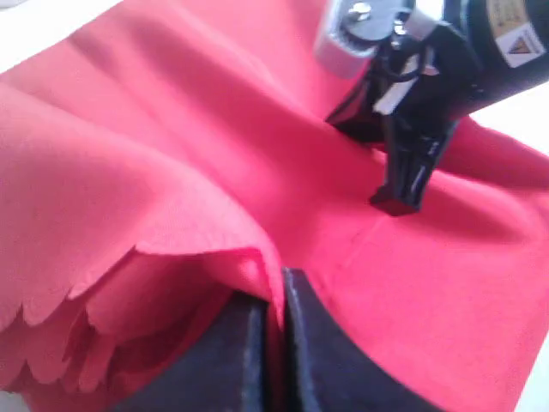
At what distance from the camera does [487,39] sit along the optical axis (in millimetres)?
184

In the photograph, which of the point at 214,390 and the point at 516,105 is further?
the point at 516,105

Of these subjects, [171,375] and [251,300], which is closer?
[171,375]

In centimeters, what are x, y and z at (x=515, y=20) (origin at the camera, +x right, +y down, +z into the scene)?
(9.9, -6.8, 17.4)

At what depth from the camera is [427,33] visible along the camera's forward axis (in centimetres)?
18.6

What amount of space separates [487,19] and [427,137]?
64 millimetres

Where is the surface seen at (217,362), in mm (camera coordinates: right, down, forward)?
(-9, 29, 71)

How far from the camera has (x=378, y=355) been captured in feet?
0.79

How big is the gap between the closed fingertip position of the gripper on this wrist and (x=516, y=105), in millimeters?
374

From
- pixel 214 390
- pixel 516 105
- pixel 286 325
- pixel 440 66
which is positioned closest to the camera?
pixel 214 390

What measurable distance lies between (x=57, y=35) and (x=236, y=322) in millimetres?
321

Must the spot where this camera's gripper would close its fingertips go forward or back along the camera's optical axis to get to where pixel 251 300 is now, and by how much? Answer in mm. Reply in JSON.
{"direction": "back", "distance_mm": 25}

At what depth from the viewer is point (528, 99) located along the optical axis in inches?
15.89

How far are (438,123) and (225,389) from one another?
19.7 centimetres

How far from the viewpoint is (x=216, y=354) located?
74 mm

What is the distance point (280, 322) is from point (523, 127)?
1.235 ft

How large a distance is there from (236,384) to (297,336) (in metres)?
0.02

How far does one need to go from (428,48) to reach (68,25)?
0.906ft

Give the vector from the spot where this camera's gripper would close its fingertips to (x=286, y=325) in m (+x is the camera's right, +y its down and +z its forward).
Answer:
(0.001, -0.002, -0.028)

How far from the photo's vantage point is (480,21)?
0.18m

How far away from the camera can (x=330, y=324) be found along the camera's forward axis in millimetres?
87

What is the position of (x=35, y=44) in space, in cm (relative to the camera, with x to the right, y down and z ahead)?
(-17.7, -10.6, 31.8)

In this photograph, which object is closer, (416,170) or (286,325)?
(286,325)

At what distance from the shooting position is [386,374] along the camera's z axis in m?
0.07

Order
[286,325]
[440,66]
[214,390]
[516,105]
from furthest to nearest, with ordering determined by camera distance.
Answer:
[516,105] > [440,66] > [286,325] > [214,390]

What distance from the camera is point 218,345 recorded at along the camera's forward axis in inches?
3.04
